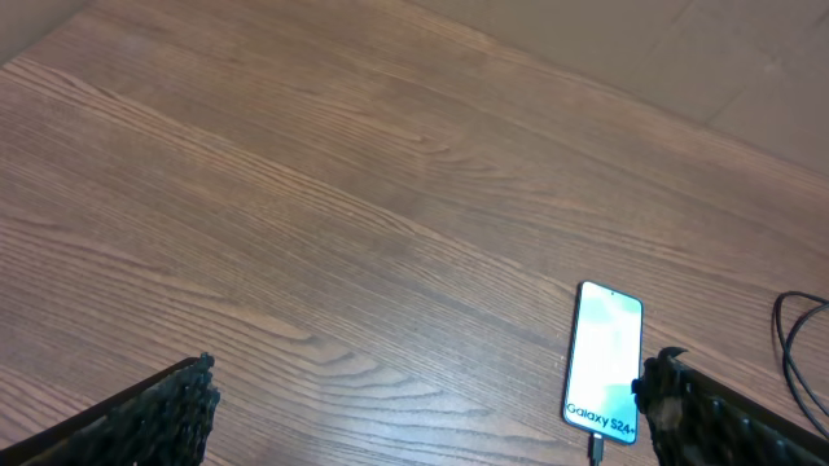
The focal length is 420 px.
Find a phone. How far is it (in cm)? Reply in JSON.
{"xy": [605, 351], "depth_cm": 44.3}
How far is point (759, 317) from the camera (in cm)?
50.8
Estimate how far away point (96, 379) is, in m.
0.350
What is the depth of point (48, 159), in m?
0.434
